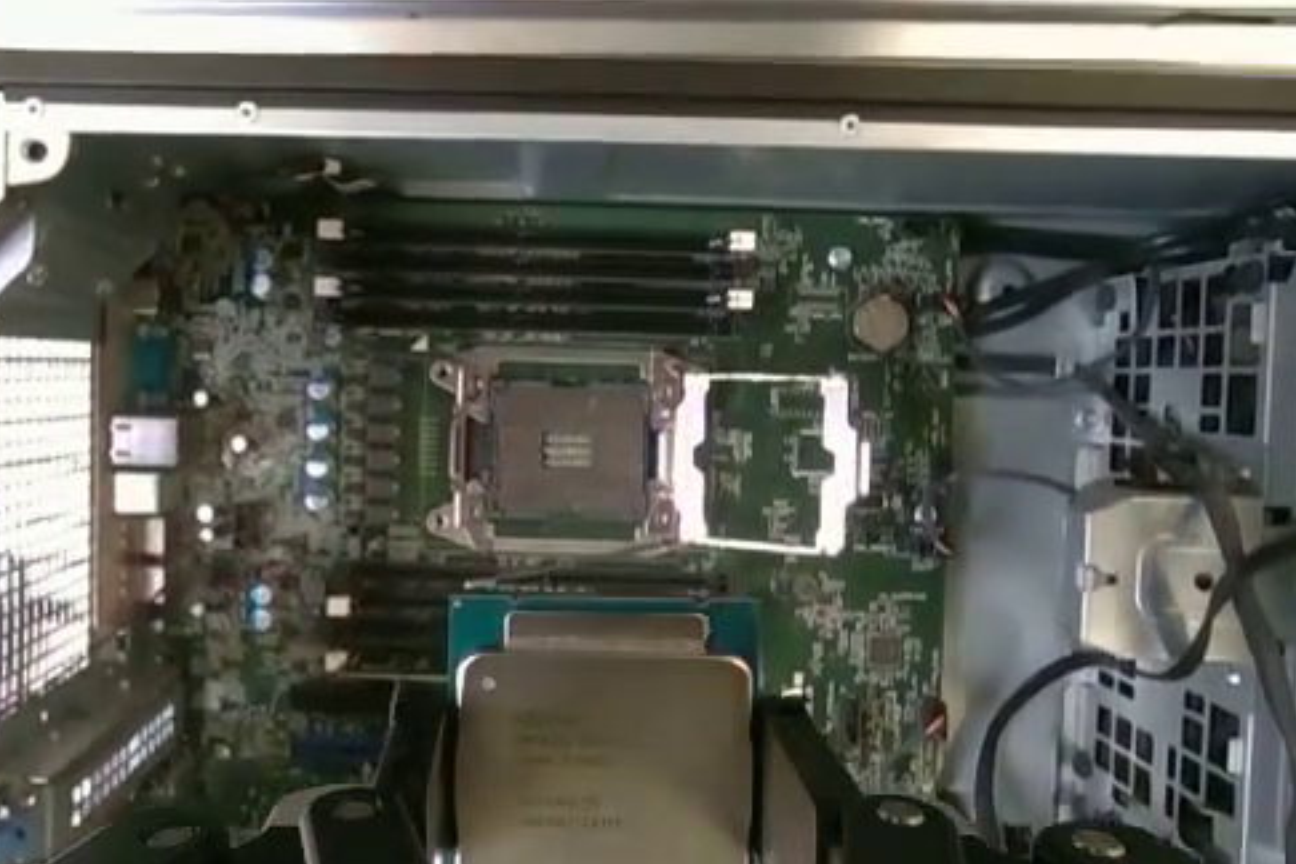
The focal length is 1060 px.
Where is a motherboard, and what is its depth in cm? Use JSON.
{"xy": [438, 401], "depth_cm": 39.3}
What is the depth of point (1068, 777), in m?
0.415
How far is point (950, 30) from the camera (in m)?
0.400
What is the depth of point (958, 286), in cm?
39.3
